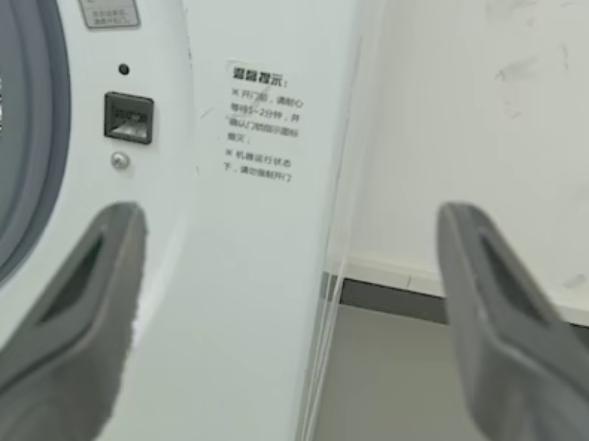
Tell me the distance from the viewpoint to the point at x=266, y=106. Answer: It's roughly 29.6 centimetres from the lens.
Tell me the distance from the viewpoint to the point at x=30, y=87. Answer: It's roughly 33.2 centimetres from the lens.
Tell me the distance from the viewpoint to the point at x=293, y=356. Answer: It's roughly 35.4 centimetres from the lens.
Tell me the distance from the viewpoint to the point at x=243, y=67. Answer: It's roughly 29.1 centimetres from the lens.
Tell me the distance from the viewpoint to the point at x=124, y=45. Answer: It's roughly 31.6 centimetres from the lens.
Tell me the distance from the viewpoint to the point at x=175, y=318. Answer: It's roughly 35.6 centimetres from the lens.
